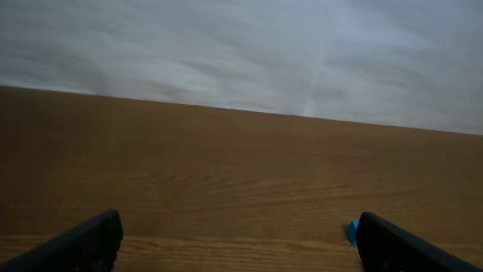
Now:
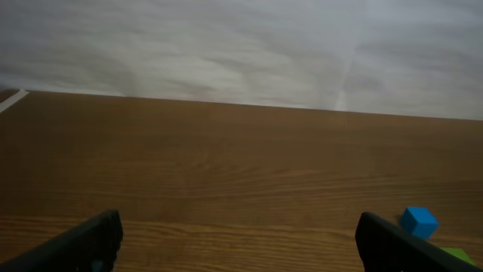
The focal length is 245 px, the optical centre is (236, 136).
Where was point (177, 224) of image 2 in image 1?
[152, 238]
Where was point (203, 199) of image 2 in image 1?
[176, 212]
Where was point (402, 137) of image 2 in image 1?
[359, 147]
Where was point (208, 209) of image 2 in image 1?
[181, 222]
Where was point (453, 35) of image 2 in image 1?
[409, 56]
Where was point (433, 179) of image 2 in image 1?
[378, 189]
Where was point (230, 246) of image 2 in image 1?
[200, 259]
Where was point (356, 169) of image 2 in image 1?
[315, 180]
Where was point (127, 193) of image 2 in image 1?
[102, 207]
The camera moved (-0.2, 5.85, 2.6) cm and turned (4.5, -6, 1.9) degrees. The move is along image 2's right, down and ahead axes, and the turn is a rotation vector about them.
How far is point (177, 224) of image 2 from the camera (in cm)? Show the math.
In image 1: (152, 238)
Lens distortion: small
With the camera's turn undone = (152, 238) rotated by (-4.5, 6, -1.9) degrees = (181, 260)
Shift in y = 260 - 224 = 36 px
Pixels from centre = 260 - 136 = 124 px
Depth = (focal length × move down - pixels from centre × move ahead) / shift = (245 × 5.85 - 124 × 2.6) / 36 = (1433.25 - 322.4) / 36 = 1110.85 / 36 = 30.9 cm
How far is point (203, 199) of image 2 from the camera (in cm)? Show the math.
In image 1: (176, 212)
Lens distortion: small
With the camera's turn undone = (176, 212) rotated by (-4.5, 6, -1.9) degrees = (204, 234)
Shift in y = 234 - 199 = 35 px
Pixels from centre = 234 - 136 = 98 px
Depth = (focal length × move down - pixels from centre × move ahead) / shift = (245 × 5.85 - 98 × 2.6) / 35 = (1433.25 - 254.8) / 35 = 1178.45 / 35 = 33.7 cm
